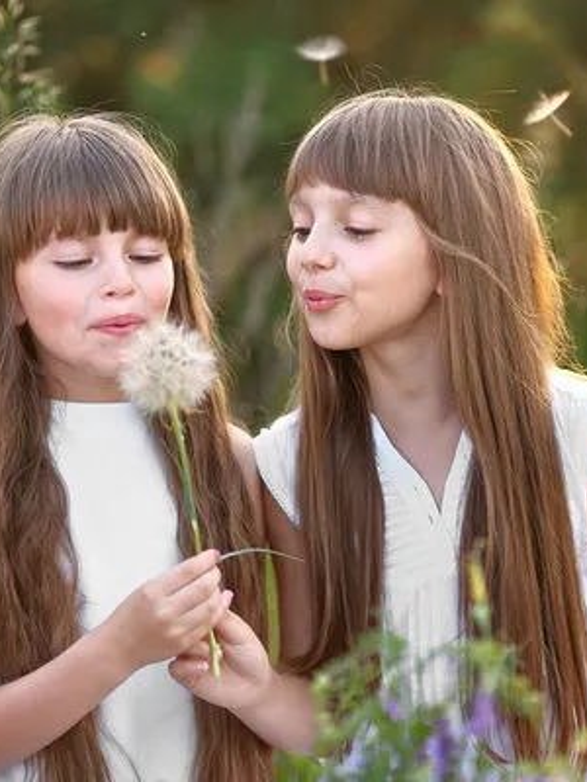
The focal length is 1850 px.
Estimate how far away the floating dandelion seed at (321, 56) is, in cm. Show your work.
Opposite edges: (297, 44), (328, 83)
Real size ≈ 8.9 cm
Apparent size = sqrt((328 - 297)^2 + (83 - 44)^2) = 50 px
Depth = focal length * real size / apparent size = 1850 * 8.9 / 50 = 329.3 cm
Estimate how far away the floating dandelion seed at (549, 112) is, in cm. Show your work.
Opposite edges: (523, 123), (569, 90)
Real size ≈ 9.3 cm
Apparent size = sqrt((569 - 523)^2 + (123 - 90)^2) = 57 px
Depth = focal length * real size / apparent size = 1850 * 9.3 / 57 = 301.8 cm
